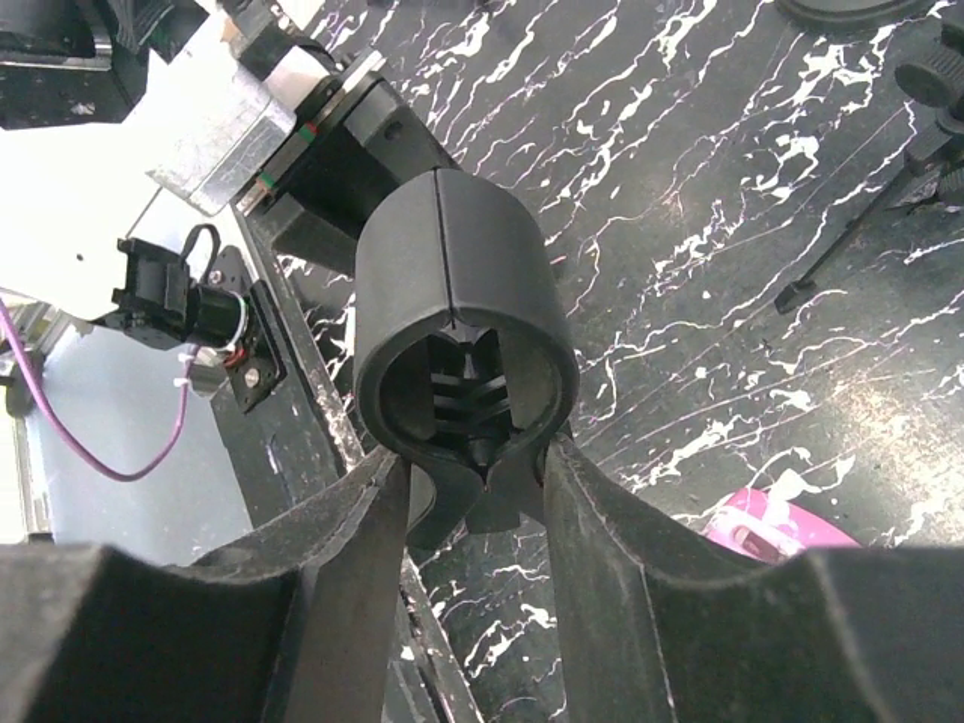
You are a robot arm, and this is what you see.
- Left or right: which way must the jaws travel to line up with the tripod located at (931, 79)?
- Right
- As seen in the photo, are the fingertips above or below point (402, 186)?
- Below
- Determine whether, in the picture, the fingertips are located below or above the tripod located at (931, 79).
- Below
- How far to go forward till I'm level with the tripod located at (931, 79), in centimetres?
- About 10.6 cm
